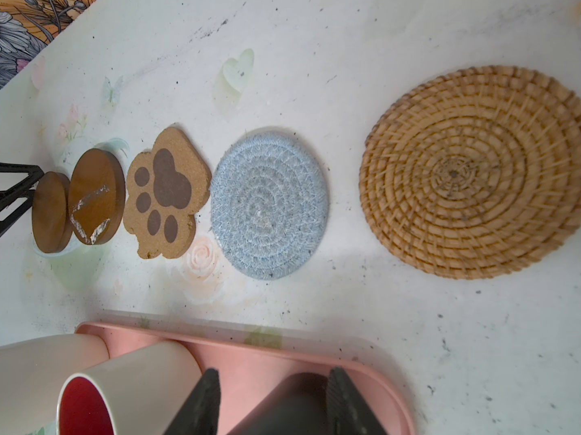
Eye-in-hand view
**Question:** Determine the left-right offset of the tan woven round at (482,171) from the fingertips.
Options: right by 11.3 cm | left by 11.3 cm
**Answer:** right by 11.3 cm

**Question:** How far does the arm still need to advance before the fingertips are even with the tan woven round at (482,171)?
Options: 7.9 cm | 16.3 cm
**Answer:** 7.9 cm

